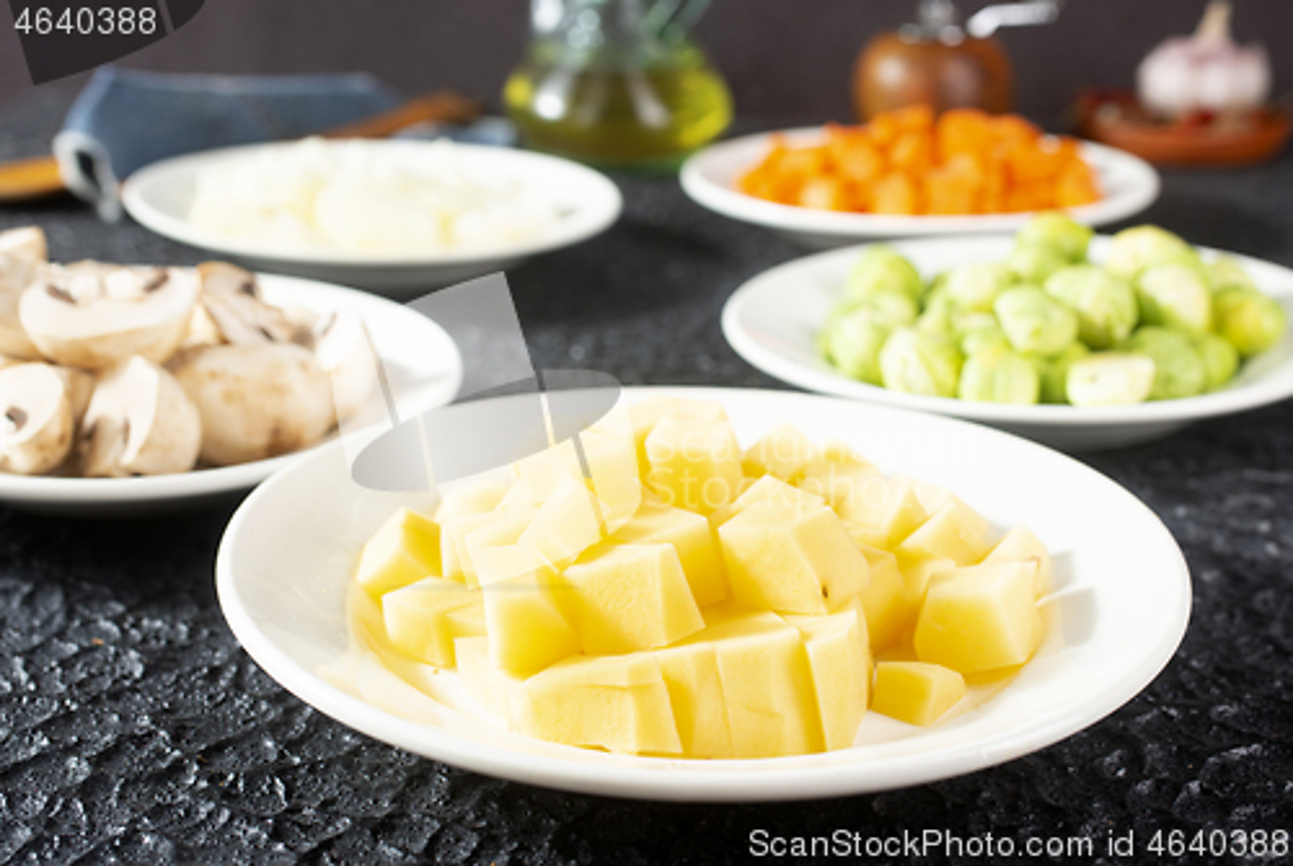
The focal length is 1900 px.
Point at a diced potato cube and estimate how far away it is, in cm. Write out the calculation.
Position in the image: (601, 707)
Edges: (518, 701), (671, 714)
Size in the image = sqrt((671 - 518)^2 + (714 - 701)^2) = 154 px
Physical size: about 3.1 cm
Depth = focal length * physical size / size in the image = 1900 * 3.1 / 154 = 38.2 cm
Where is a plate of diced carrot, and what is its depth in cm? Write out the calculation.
Position in the image: (916, 179)
Edges: (683, 179), (1154, 174)
Size in the image = sqrt((1154 - 683)^2 + (179 - 174)^2) = 471 px
Physical size: about 19.6 cm
Depth = focal length * physical size / size in the image = 1900 * 19.6 / 471 = 79.1 cm
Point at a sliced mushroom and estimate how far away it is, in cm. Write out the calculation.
Position in the image: (107, 314)
Edges: (21, 319), (195, 303)
Size in the image = sqrt((195 - 21)^2 + (319 - 303)^2) = 175 px
Physical size: about 4.4 cm
Depth = focal length * physical size / size in the image = 1900 * 4.4 / 175 = 47.8 cm
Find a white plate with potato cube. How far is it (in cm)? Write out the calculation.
Position in the image: (730, 652)
Edges: (226, 613), (1188, 598)
Size in the image = sqrt((1188 - 226)^2 + (613 - 598)^2) = 962 px
Physical size: about 20.5 cm
Depth = focal length * physical size / size in the image = 1900 * 20.5 / 962 = 40.5 cm
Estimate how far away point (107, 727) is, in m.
0.423
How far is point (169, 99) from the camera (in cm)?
89.1
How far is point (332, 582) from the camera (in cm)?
43.5
